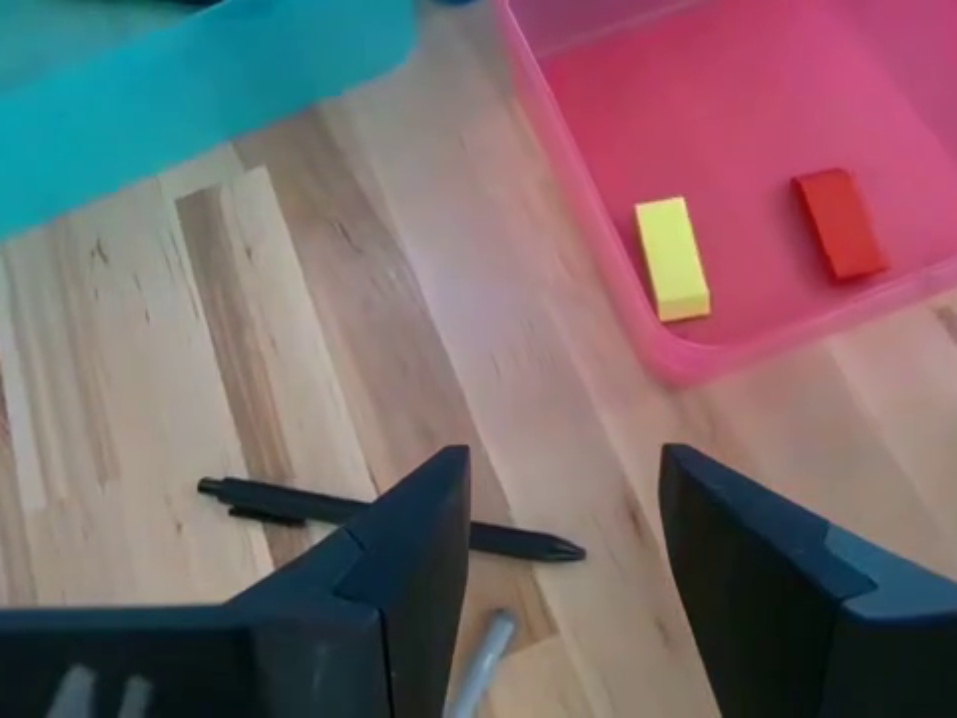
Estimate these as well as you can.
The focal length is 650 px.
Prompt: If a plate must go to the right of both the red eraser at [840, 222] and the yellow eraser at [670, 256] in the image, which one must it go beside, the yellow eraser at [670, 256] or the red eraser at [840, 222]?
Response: the red eraser

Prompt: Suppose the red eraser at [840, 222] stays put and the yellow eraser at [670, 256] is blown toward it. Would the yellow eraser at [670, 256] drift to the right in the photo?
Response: yes

